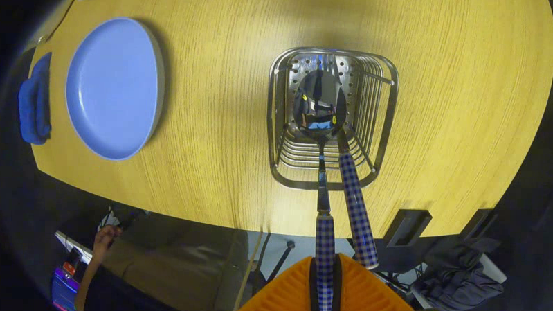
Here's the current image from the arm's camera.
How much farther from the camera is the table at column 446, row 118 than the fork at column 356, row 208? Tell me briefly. 7.9 cm behind.
